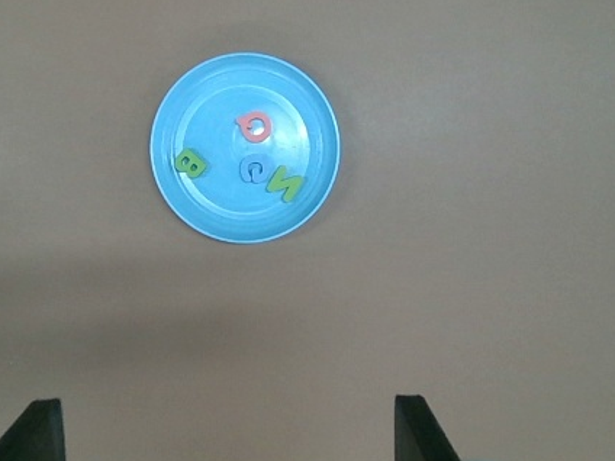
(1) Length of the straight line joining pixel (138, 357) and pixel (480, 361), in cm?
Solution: The vector from pixel (138, 357) to pixel (480, 361) has a length of 37.5 centimeters.
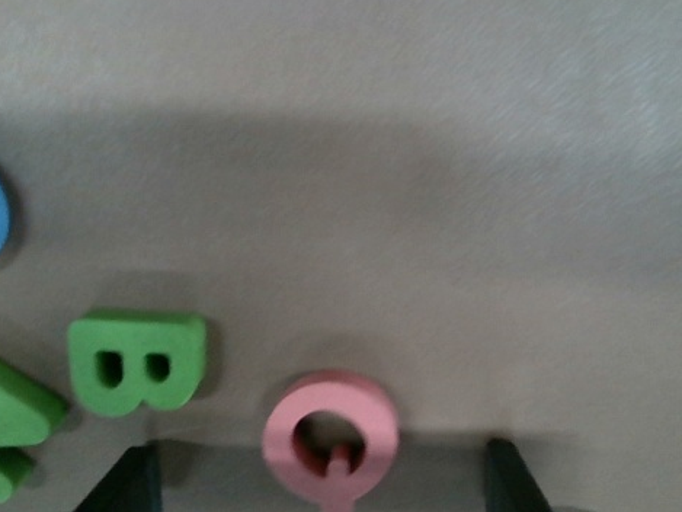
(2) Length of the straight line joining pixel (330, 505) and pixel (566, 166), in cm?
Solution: The vector from pixel (330, 505) to pixel (566, 166) has a length of 10.0 centimeters.
